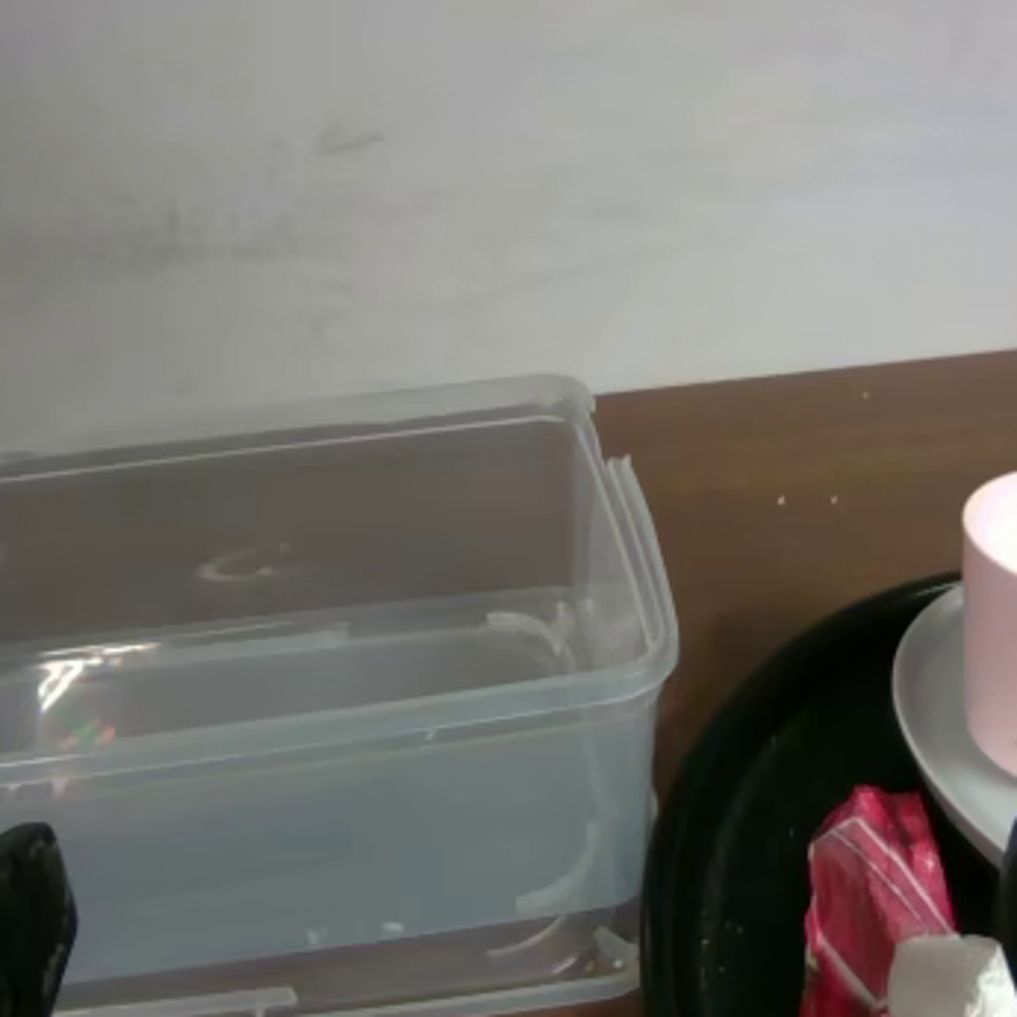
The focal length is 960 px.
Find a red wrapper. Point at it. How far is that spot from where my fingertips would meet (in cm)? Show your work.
Where the fingertips would meet: pixel (531, 871), depth ≈ 9.5 cm
Red wrapper: pixel (876, 874), depth ≈ 26.7 cm
Forward = object depth - fingertip depth = 26.7 - 9.5 = 17.2 cm
Right of the fingertips ≈ 9.5 cm
Down from the fingertips ≈ 6.2 cm
Distance = √(forward² + right² + down²) = √(17.2² + 9.5² + 6.2²) = 20.6 cm
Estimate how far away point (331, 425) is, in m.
0.37
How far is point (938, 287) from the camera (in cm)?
62.1
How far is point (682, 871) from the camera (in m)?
0.28
